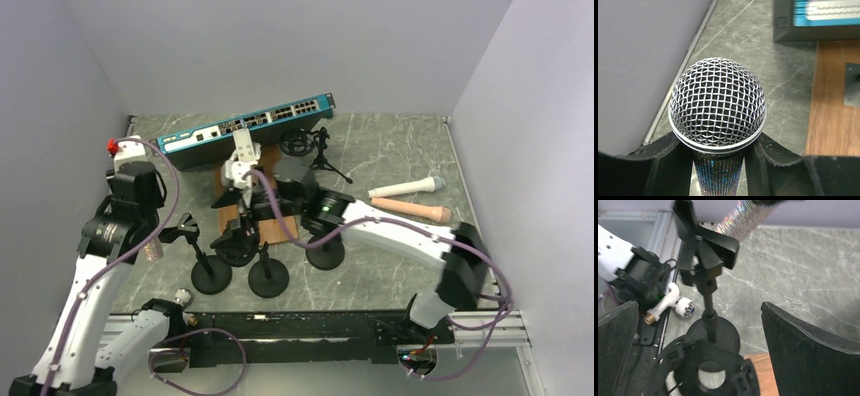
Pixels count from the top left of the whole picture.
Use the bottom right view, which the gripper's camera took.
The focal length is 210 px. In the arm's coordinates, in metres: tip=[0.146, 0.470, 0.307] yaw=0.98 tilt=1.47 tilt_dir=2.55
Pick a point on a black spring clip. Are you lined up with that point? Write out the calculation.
Black spring clip: pixel (705, 250)
Going straight down, the gripper lands at: (705, 346)
Error right in the picture ≈ 0.005 m
Error up in the picture ≈ 0.039 m
Picture right, in the arm's axes = (cos(yaw), sin(yaw)) = (cos(0.98), sin(0.98)) = (0.557, 0.830)
Picture up, in the arm's axes = (-sin(yaw), cos(yaw)) = (-0.830, 0.557)
Move = error right · picture right + error up · picture up = 0.005 · (0.557, 0.830) + 0.039 · (-0.830, 0.557) = (-0.030, 0.026) m
Goal = tip + move = (0.146, 0.470) + (-0.030, 0.026) = (0.116, 0.496) m
Length of the move = √((-0.030)² + 0.026²) = 0.040 m
Lined up (within 0.02 m)? 0.040 ≥ 0.02, so no
